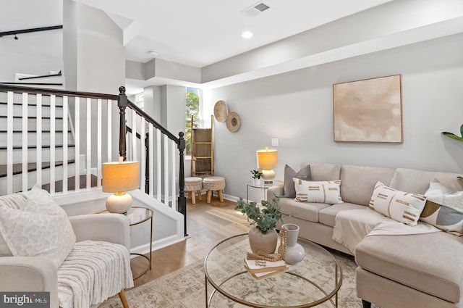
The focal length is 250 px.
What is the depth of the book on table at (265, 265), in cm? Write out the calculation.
Edge pixels: (245, 266), (286, 267)
Actual size ≈ 24.8 cm
Size in the image = √((286 − 245)² + (267 − 266)²) = 41 px
Distance from the camera = focal length × actual size / size in the image = 250 × 24.8 / 41 = 151.2 cm
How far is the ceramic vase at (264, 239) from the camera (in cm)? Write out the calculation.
Edge pixels: (248, 238), (278, 238)
Actual size ≈ 18.7 cm
Size in the image = 278 − 248 = 30 px
Distance from the camera = focal length × actual size / size in the image = 250 × 18.7 / 30 = 155.8 cm
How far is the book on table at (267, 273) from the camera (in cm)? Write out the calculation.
Edge pixels: (251, 275), (288, 269)
Actual size ≈ 22.1 cm
Size in the image = √((288 − 251)² + (275 − 269)²) = 37 px
Distance from the camera = focal length × actual size / size in the image = 250 × 22.1 / 37 = 149.3 cm
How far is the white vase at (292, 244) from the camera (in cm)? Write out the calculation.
Edge pixels: (293, 223), (295, 264)
Actual size ≈ 25.3 cm
Size in the image = √((295 − 293)² + (264 − 223)²) = 41 px
Distance from the camera = focal length × actual size / size in the image = 250 × 25.3 / 41 = 154.3 cm
